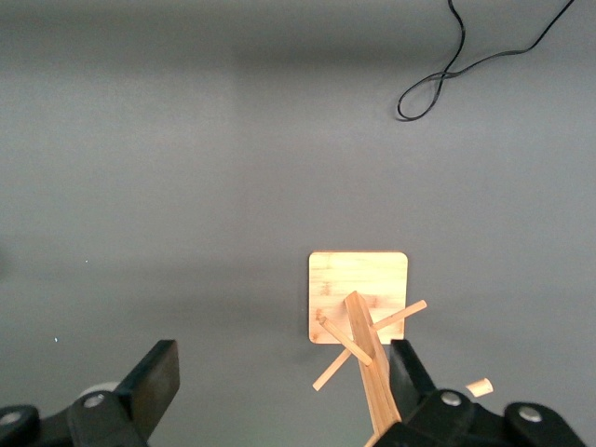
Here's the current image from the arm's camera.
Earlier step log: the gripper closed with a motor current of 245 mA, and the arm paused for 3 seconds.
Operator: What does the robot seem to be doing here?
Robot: Reaching toward a wooden stand with pegs
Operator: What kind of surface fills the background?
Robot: A plain grey surface
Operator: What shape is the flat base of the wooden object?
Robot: Square with rounded corners
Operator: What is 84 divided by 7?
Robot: 12
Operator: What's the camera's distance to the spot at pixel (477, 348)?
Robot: 0.621 metres
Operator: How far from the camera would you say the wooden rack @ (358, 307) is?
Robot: 0.531 metres
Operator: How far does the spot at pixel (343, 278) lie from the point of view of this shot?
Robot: 0.592 metres
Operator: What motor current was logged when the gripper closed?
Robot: The logged motor current was 245 mA.
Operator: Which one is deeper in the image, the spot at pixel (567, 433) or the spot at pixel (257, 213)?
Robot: the spot at pixel (257, 213)
